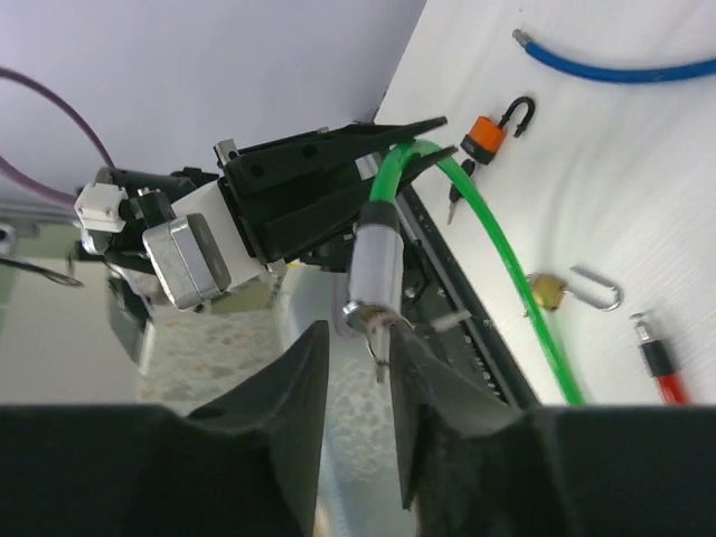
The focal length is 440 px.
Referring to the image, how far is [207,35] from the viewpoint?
65.9 cm

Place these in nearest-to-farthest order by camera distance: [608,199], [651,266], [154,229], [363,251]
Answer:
[363,251]
[154,229]
[651,266]
[608,199]

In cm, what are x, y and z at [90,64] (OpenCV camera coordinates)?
(-40.3, -31.0, 64.1)

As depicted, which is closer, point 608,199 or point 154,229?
point 154,229

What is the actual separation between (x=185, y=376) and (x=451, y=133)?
212.4 cm

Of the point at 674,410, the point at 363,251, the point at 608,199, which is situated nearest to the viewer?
the point at 674,410

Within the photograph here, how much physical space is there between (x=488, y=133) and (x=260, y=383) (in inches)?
18.49

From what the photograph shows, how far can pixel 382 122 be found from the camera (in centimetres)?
74.8

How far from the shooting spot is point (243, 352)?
2465 mm

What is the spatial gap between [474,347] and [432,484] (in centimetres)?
47.5

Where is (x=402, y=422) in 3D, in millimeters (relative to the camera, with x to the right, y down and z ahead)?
(10, 37, 108)

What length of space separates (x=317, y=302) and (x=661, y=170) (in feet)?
2.31

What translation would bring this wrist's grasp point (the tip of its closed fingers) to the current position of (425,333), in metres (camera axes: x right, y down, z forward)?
(0.088, 0.064, 0.451)

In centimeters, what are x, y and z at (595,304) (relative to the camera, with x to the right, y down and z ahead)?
(20.5, 2.8, 38.3)

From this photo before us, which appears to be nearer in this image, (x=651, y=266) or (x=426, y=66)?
(x=651, y=266)

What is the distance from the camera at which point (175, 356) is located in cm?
236.0

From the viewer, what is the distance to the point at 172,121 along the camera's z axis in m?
0.74

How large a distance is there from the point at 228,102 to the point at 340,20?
22.9 centimetres

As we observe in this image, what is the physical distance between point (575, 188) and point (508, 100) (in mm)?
146

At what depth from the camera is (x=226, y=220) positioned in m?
0.24

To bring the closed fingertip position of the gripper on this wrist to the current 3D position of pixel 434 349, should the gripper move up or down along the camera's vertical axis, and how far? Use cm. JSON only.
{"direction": "down", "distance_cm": 8.2}

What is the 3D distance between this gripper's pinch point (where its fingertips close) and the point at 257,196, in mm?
129

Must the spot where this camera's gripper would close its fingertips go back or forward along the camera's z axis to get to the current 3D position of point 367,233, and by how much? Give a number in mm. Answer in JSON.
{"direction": "forward", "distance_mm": 30}

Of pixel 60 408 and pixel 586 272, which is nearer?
pixel 60 408

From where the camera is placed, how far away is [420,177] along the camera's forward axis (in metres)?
0.64

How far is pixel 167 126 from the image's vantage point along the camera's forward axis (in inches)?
29.31

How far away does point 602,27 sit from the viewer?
0.39 meters
